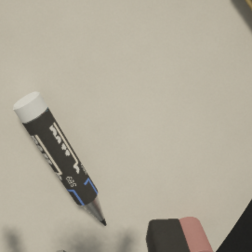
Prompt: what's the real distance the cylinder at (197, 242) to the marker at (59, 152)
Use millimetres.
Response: 118 mm

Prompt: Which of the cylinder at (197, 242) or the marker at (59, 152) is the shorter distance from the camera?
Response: the marker

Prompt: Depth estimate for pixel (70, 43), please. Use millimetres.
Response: 128 mm

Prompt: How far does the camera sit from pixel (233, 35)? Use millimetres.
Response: 138 mm

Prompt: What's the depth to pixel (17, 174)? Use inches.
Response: 6.1 in

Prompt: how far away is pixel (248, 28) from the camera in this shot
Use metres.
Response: 0.137 m

